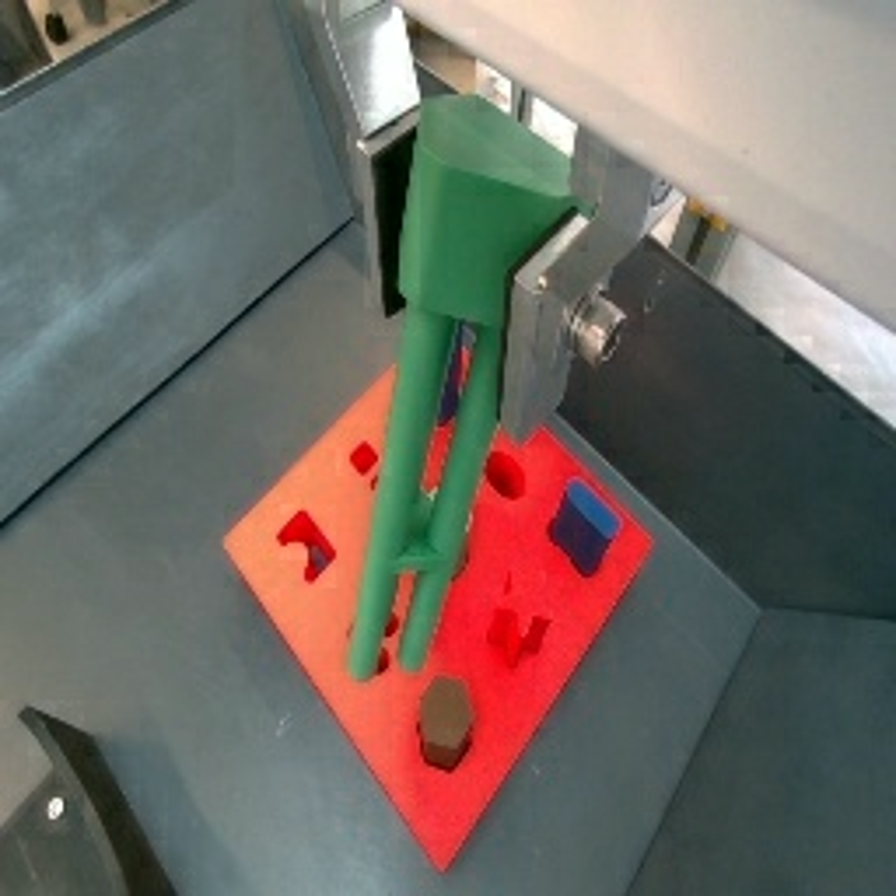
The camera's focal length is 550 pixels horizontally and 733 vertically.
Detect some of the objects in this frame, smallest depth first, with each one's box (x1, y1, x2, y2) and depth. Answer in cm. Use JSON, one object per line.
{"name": "brown hexagonal peg", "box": [420, 676, 476, 770], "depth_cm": 31.2}
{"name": "red peg board", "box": [224, 371, 651, 872], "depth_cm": 33.7}

